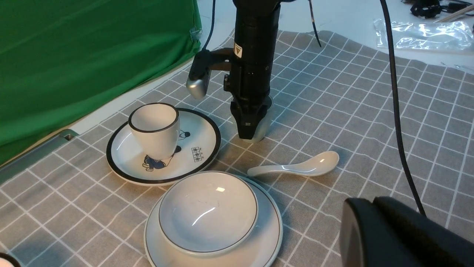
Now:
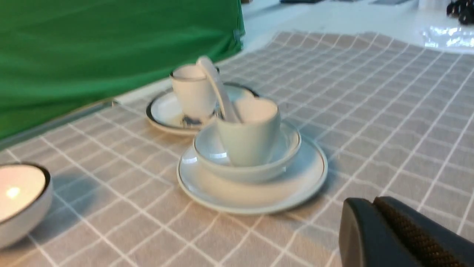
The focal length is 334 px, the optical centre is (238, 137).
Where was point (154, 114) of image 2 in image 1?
[115, 158]
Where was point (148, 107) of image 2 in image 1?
[108, 148]
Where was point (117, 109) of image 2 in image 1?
[74, 143]
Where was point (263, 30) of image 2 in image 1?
[220, 17]
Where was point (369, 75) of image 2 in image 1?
[324, 92]
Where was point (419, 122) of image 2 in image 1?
[364, 160]
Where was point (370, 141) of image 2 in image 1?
[320, 185]
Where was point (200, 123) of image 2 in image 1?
[163, 165]
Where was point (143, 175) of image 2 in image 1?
[111, 240]
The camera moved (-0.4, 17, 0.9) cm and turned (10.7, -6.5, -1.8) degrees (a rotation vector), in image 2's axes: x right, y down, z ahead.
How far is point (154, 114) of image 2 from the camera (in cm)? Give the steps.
In image 1: (115, 158)
Lens distortion: small
With the camera's turn undone = (115, 158) rotated by (-10.7, 6.5, 1.8) degrees = (152, 217)
Parallax in y = 217 - 114 = 103 px
Pixels from centre = 217 - 137 = 80 px
Depth = (focal length * move down - pixels from centre * move ahead) / parallax = (334 * 17 - 80 * 0.9) / 103 = (5678 - 72) / 103 = 5606 / 103 = 54.4 cm
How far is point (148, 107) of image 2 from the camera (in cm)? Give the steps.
In image 1: (108, 148)
Lens distortion: small
With the camera's turn undone = (108, 148) rotated by (-10.7, 6.5, 1.8) degrees = (146, 207)
Parallax in y = 207 - 107 = 100 px
Pixels from centre = 207 - 137 = 70 px
Depth = (focal length * move down - pixels from centre * move ahead) / parallax = (334 * 17 - 70 * 0.9) / 100 = (5678 - 63) / 100 = 5615 / 100 = 56.1 cm
